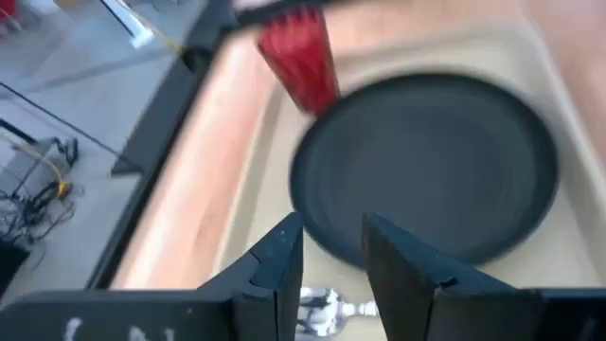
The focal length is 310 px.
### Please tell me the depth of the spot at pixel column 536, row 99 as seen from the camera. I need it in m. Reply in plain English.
Seen from the camera, the spot at pixel column 536, row 99 lies at a depth of 0.322 metres.

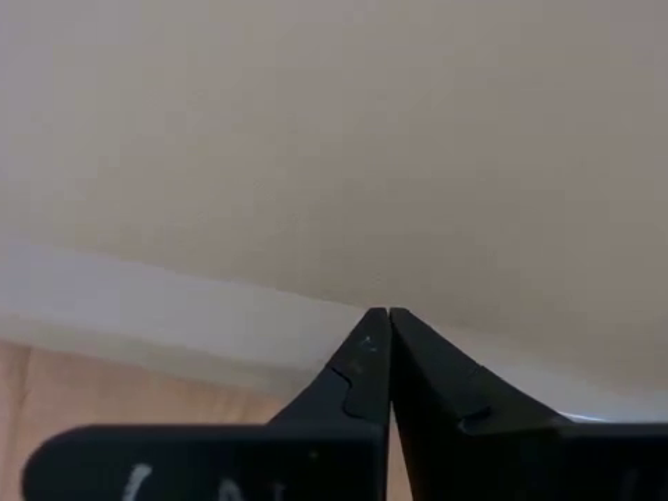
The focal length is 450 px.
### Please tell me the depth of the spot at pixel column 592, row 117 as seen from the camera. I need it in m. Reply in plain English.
Seen from the camera, the spot at pixel column 592, row 117 lies at a depth of 0.127 metres.

